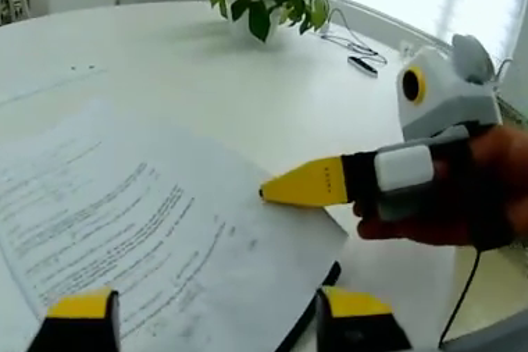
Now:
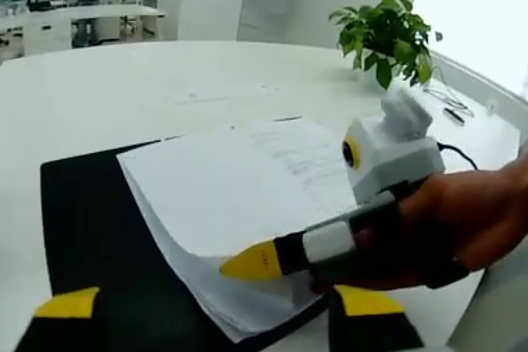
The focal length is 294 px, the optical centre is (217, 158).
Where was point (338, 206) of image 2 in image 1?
hidden
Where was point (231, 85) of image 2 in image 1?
[27, 75]
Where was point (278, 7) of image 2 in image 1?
out of view
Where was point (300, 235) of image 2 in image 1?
moved
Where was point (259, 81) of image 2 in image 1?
[72, 59]
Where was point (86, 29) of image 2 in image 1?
out of view
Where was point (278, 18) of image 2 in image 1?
out of view
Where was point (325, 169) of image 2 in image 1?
[93, 228]
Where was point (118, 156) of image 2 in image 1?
out of view
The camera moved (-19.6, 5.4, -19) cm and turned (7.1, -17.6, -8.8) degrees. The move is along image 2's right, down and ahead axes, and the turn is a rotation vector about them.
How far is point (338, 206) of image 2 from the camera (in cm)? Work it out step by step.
Same point in image 1: hidden, so can't triangulate
Depth by eye: about 33.6 cm
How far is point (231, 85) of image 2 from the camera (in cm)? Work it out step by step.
Same point in image 1: (27, 75)
Lens distortion: too large to triangulate
Depth by eye: about 69.3 cm
